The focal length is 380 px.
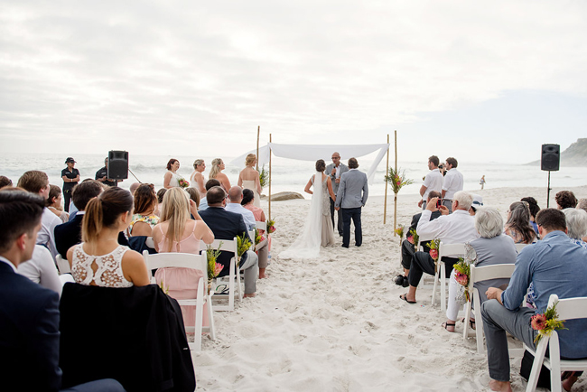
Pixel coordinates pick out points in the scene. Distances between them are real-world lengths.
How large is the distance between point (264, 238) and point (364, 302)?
1.62 m

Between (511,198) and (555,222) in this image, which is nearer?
(555,222)

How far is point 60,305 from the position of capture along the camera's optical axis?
1819 mm

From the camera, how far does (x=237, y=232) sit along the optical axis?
13.8ft

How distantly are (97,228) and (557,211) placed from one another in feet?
9.26

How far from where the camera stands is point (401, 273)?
5.58 metres

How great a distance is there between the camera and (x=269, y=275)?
17.7ft

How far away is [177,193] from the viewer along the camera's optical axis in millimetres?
3359

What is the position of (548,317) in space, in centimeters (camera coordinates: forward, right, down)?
(216, 146, 70)

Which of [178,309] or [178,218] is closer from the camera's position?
[178,309]

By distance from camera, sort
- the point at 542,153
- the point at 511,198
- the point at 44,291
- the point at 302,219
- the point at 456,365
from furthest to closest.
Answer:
the point at 511,198 → the point at 302,219 → the point at 542,153 → the point at 456,365 → the point at 44,291

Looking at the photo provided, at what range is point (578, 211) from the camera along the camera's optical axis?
2.83 meters

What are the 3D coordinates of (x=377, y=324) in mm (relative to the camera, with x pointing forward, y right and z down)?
(3756, 842, 1283)

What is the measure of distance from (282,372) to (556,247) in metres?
2.07

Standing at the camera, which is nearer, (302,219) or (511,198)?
(302,219)

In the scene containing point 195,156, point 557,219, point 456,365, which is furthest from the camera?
point 195,156

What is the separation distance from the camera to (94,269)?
2020 millimetres

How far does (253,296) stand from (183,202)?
1.68 metres

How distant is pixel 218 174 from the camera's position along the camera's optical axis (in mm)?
7137

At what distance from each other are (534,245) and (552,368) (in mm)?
726

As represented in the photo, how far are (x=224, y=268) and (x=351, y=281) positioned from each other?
1.90m

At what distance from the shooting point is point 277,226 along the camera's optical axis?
30.9 ft

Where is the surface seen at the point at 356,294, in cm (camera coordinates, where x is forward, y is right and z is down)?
(465, 77, 122)
